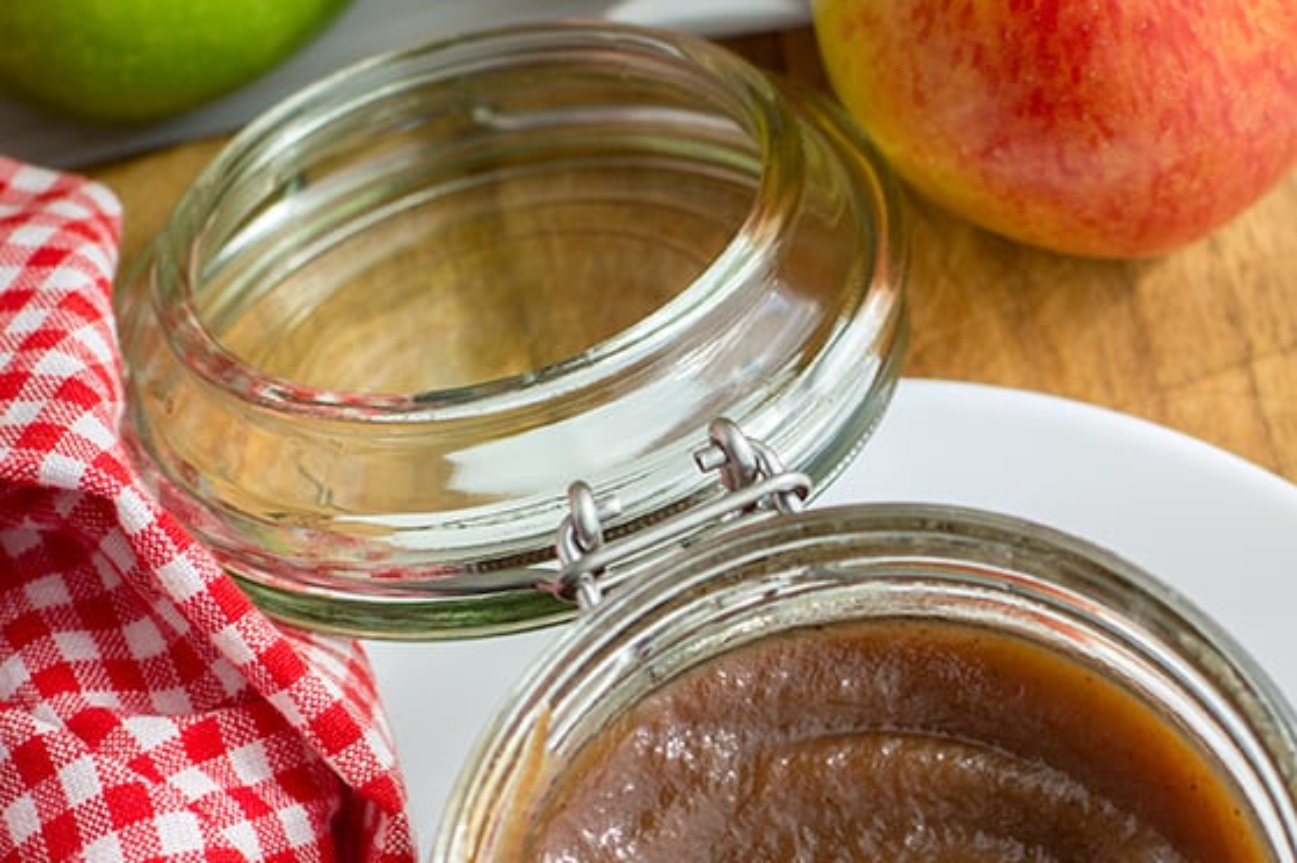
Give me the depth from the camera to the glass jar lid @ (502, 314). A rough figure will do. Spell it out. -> twenty inches
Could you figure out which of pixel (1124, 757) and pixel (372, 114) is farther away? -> pixel (372, 114)
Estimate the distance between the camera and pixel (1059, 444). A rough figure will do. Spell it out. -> eighteen inches
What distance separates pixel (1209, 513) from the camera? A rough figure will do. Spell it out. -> eighteen inches
